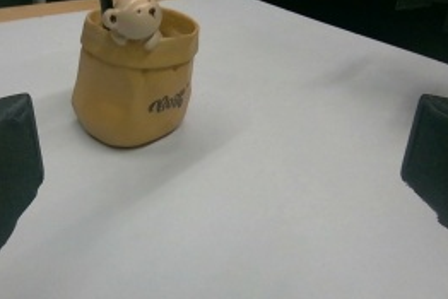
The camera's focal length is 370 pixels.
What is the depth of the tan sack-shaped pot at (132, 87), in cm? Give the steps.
Real size ≈ 7.4 cm
Opposite edges: (80, 68), (189, 84)
Size in pixels = √((189 − 80)² + (84 − 68)²) = 110 px
Depth = focal length × real size ÷ size in pixels = 370 × 7.4 ÷ 110 = 24.9 cm
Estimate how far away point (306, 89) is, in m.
0.391
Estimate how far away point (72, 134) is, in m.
0.261
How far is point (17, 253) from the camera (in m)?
0.175
